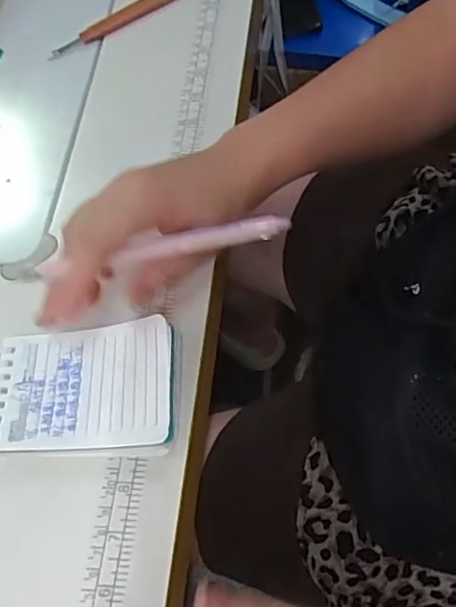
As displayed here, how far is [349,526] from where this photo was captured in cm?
42.3

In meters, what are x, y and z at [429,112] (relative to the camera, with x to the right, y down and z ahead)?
(0.147, -0.139, 0.375)

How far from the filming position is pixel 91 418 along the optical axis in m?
0.328

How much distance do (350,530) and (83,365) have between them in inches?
9.62

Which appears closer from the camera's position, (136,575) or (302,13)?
(136,575)

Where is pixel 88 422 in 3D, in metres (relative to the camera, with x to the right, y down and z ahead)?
(-0.076, 0.068, 0.327)

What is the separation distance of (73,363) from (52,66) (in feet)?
0.874

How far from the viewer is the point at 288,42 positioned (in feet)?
2.135

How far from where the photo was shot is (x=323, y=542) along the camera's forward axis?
43.1 cm

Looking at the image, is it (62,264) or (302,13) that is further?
(302,13)

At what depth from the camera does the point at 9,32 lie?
0.588m

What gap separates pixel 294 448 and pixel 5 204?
329 mm

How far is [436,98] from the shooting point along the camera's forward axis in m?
0.371

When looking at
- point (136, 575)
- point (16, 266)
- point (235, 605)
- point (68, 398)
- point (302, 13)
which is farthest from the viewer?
point (302, 13)

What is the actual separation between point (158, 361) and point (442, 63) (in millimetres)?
275

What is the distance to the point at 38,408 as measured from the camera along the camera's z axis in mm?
336

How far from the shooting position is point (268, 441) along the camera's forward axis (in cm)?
53.4

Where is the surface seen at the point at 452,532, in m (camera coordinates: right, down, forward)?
(0.141, 0.144, 0.326)

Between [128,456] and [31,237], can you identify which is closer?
[128,456]

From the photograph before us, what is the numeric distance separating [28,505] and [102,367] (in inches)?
3.33

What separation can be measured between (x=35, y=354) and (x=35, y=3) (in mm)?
400

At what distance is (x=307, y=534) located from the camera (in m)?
0.438

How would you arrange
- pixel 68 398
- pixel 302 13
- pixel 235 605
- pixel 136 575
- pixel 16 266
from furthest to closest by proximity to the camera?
pixel 302 13 → pixel 16 266 → pixel 68 398 → pixel 136 575 → pixel 235 605
